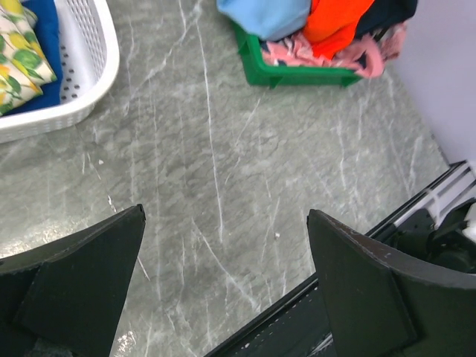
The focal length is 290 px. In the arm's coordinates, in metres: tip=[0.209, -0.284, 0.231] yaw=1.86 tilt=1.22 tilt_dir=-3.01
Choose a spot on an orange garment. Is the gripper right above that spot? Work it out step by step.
Orange garment: at (332, 20)
Spot straight below the gripper: (159, 245)
Error right in the image ≈ 0.176 m
Error up in the image ≈ 0.284 m
Image right, in the arm's axes = (cos(yaw), sin(yaw)) = (cos(1.86), sin(1.86)) = (-0.285, 0.958)
Image up, in the arm's axes = (-sin(yaw), cos(yaw)) = (-0.958, -0.285)
Move = error right × image right + error up × image up = 0.176 × (-0.285, 0.958) + 0.284 × (-0.958, -0.285) = (-0.322, 0.088) m
Target = tip + move = (0.209, -0.284) + (-0.322, 0.088) = (-0.113, -0.196) m
Distance to move = √((-0.322)² + 0.088²) = 0.334 m
Lined up (within 0.02 m)? 0.334 ≥ 0.02, so no
